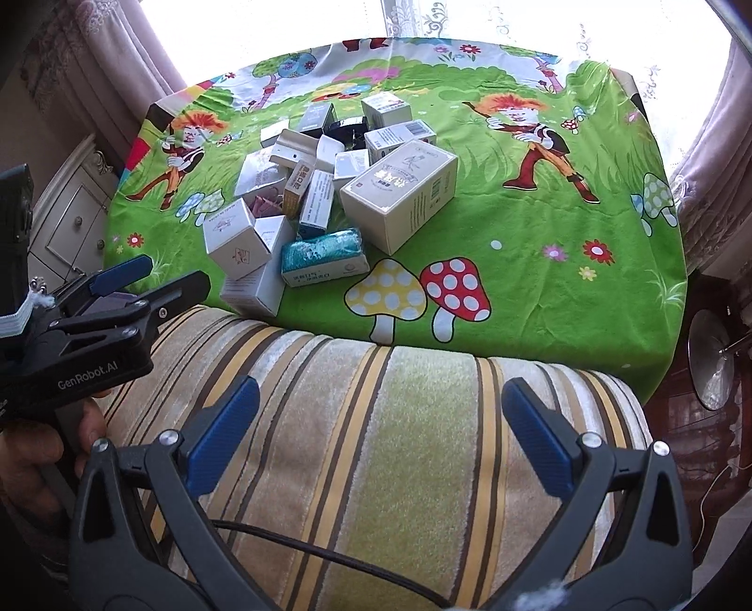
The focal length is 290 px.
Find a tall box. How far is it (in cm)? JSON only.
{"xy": [399, 193], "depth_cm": 20.8}
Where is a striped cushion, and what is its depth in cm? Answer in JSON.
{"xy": [376, 423], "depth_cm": 13.0}
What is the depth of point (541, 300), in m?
0.204
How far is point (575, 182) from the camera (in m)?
0.258
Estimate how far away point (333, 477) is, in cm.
11.2
